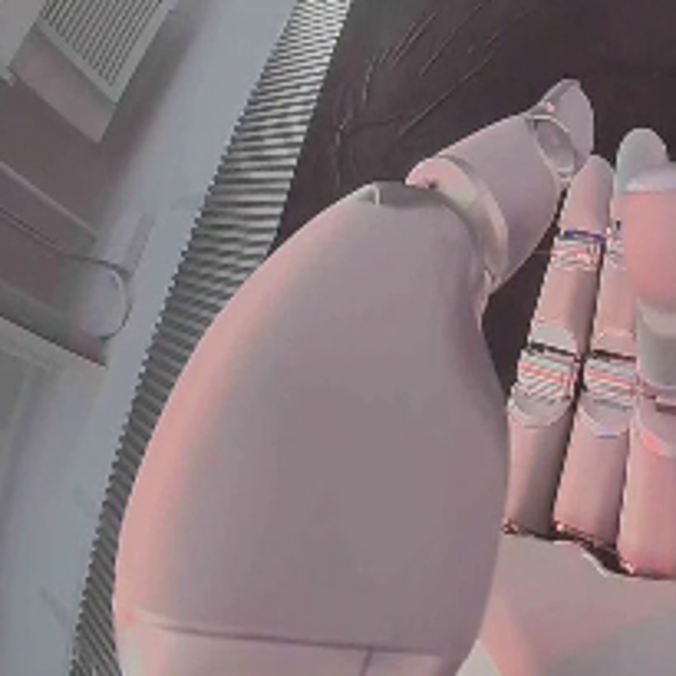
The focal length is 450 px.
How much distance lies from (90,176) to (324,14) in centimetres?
114.4

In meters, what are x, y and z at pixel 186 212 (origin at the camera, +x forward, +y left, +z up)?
(1.577, 0.556, 0.343)

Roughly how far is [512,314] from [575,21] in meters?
0.58

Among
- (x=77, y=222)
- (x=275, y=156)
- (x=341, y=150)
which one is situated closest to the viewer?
(x=341, y=150)

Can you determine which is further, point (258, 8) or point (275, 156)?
point (258, 8)

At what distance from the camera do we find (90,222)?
181.4 cm

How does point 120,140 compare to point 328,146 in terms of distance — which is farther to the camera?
point 120,140

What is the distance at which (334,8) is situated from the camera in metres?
1.48

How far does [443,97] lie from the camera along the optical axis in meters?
0.96

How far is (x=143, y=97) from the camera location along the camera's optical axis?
1.89 m

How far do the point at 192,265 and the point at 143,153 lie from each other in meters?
0.66

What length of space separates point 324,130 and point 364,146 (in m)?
0.18

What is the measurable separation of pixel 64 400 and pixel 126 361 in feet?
1.04

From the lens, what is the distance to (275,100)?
1496 millimetres

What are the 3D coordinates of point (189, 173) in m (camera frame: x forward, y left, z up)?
(1.650, 0.581, 0.481)

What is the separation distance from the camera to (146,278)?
1604 mm

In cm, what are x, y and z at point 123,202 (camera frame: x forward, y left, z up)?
(178.8, 91.8, 42.1)

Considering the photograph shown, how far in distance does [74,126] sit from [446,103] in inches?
63.90

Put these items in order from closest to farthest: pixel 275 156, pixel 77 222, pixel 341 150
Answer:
pixel 341 150, pixel 275 156, pixel 77 222

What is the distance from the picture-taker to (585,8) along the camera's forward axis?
0.78 metres

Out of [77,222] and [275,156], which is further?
[77,222]

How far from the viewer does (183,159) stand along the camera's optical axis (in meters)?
1.70

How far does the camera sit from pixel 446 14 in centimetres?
103.8
